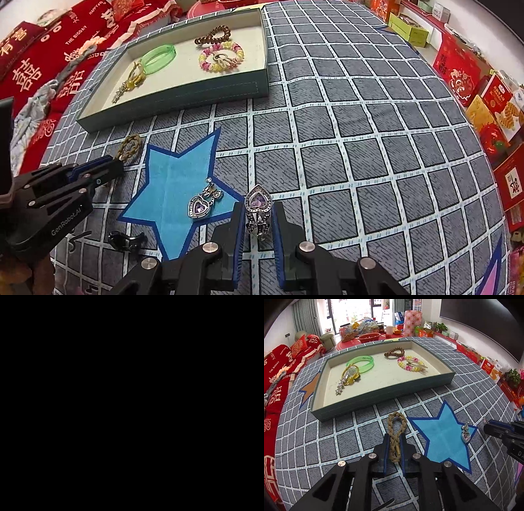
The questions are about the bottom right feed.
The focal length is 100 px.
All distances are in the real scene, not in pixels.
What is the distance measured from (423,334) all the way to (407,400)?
2.379 m

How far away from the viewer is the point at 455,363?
27.2 centimetres

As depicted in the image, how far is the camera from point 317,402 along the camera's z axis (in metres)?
0.149

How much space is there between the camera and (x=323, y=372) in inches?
7.86

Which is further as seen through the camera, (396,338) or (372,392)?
(396,338)

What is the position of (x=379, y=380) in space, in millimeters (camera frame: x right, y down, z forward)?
(-33, -64, 203)

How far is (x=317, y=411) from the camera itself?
0.126 meters

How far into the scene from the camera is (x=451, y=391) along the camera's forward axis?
191mm

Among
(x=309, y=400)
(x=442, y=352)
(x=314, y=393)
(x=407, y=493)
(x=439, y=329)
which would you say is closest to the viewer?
(x=407, y=493)

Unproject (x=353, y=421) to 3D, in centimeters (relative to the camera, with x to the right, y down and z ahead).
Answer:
(-6.8, 1.8, 15.2)

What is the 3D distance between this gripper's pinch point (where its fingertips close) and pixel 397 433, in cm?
1.1

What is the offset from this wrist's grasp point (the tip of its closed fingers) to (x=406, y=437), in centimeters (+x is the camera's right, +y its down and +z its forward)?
(1.7, 0.4, 0.9)

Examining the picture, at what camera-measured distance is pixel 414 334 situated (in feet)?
6.525

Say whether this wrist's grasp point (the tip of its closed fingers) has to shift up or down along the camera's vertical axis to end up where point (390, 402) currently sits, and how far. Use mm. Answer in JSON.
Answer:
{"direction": "up", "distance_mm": 49}

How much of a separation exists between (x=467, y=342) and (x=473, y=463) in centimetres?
220.4

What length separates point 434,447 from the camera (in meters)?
0.130

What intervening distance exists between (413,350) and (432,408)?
0.243m

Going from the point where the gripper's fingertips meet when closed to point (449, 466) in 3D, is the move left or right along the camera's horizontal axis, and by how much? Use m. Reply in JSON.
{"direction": "right", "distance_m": 0.040}

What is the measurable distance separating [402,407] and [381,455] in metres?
0.103

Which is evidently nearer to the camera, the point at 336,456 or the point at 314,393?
the point at 336,456

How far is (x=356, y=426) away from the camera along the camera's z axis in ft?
0.484

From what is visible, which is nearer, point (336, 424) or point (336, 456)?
point (336, 456)

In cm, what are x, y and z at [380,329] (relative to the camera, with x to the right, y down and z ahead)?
(-17.2, -92.8, 87.4)

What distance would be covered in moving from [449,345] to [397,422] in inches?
19.54

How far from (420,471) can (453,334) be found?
234.6 cm

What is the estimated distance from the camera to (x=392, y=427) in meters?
0.144

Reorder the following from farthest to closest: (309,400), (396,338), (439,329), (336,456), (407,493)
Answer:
1. (439,329)
2. (396,338)
3. (309,400)
4. (336,456)
5. (407,493)
